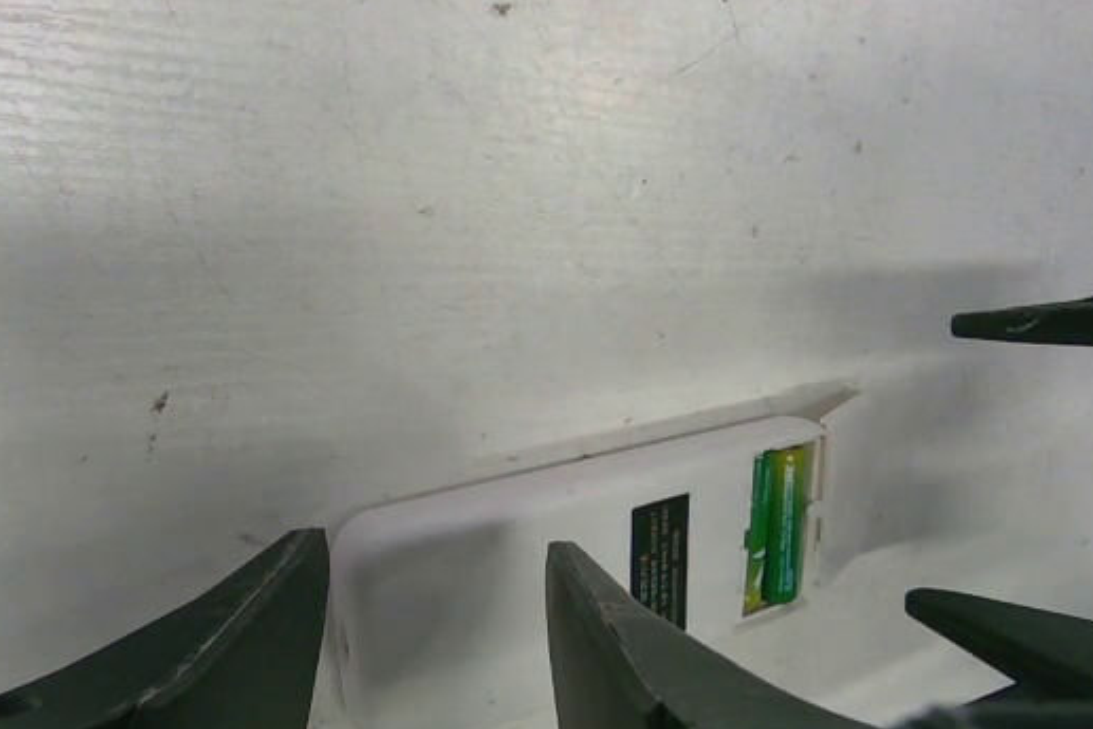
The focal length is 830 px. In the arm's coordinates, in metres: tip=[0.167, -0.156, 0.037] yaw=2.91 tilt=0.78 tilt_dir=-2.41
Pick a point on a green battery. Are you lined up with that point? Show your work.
Green battery: at (791, 465)
Going straight down, the gripper lands at: (388, 522)
Error right in the picture ≈ 0.105 m
Error up in the picture ≈ 0.000 m
Picture right, in the arm's axes = (cos(yaw), sin(yaw)) = (cos(2.91), sin(2.91)) = (-0.973, 0.230)
Picture up, in the arm's axes = (-sin(yaw), cos(yaw)) = (-0.230, -0.973)
Move = error right * picture right + error up * picture up = 0.105 * (-0.973, 0.230) + 0.000 * (-0.230, -0.973) = (-0.102, 0.024) m
New position = tip + move = (0.167, -0.156) + (-0.102, 0.024) = (0.065, -0.132) m
Length of the move = sqrt((-0.102)^2 + 0.024^2) = 0.105 m
Lined up (within 0.02 m)? 0.105 >= 0.02, so no
